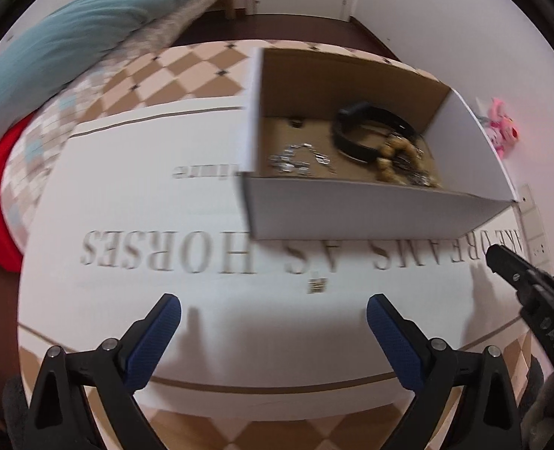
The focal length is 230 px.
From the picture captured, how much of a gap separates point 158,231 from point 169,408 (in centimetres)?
12.3

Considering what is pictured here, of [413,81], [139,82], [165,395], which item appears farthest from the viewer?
[139,82]

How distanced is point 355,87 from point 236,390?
0.233m

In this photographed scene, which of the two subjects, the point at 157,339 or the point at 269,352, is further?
the point at 269,352

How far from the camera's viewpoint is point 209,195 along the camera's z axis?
0.522 feet

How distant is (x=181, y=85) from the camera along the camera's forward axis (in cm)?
21.5

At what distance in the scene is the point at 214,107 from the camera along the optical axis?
0.197 m

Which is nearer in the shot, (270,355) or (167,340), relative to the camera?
(167,340)

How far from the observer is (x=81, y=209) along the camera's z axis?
15.0cm

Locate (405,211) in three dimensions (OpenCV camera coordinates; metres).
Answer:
(0.068, -0.008, 0.108)

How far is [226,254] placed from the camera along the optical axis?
0.470 feet

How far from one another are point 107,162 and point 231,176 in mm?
130

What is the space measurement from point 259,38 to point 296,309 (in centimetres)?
160.8

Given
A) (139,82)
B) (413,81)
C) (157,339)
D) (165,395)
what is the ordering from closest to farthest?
(157,339)
(165,395)
(413,81)
(139,82)

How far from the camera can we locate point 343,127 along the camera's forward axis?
6.48 inches

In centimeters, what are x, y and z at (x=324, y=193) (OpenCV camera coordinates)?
(2.0, -1.3, 9.4)

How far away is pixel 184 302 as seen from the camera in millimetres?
130

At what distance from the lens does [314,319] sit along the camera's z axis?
13.0 cm

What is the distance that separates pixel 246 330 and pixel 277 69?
0.594ft

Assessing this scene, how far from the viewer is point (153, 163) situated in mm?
169

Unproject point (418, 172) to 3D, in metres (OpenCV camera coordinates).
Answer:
(0.120, -0.045, 0.166)

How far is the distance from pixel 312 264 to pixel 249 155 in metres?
0.084

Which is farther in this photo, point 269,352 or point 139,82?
point 139,82
